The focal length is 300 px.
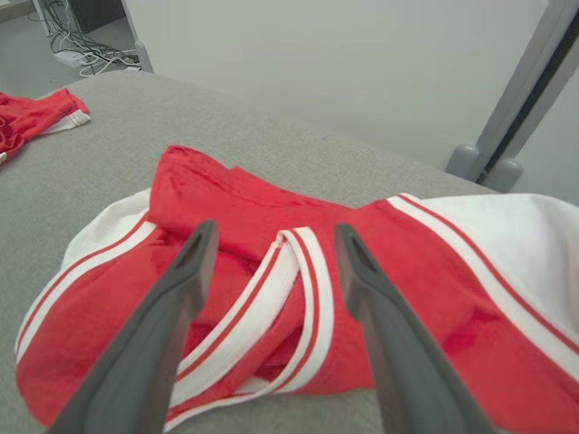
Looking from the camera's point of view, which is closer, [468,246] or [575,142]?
[468,246]

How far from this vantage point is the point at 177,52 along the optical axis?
31.89 inches

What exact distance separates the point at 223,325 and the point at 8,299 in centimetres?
17.1

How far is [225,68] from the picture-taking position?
2.424 ft

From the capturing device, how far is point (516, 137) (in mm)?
464

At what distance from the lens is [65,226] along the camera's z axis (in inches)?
9.29

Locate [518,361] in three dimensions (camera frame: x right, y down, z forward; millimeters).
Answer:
(115, 72, 147)

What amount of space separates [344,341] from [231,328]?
0.190 feet

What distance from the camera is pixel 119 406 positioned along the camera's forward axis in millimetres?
54

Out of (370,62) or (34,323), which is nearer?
(34,323)

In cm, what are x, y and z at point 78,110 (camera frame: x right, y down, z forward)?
(-25.0, -12.6, 33.2)

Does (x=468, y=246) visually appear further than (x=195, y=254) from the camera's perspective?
Yes

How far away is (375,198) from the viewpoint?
0.261 metres

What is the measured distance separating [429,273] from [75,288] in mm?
190

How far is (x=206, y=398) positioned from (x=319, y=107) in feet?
2.003

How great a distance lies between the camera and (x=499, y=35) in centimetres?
39.5

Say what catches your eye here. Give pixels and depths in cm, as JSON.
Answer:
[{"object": "garment", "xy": [437, 290], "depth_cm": 15.7}]

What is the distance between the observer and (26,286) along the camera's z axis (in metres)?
0.201
